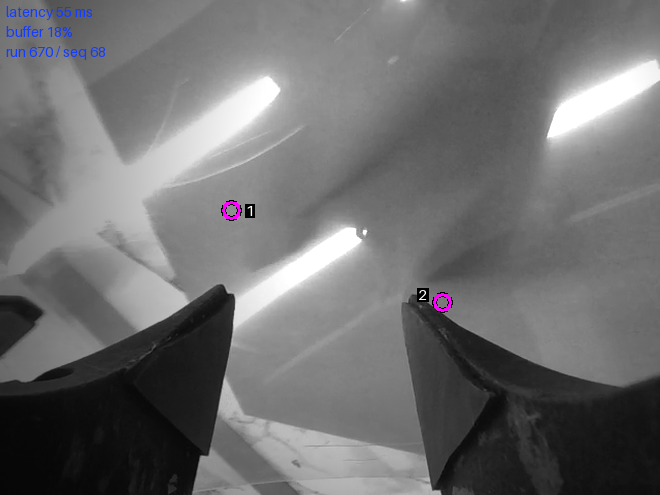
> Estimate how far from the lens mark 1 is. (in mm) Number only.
176
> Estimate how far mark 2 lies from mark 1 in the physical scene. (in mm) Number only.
97
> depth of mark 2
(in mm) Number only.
162
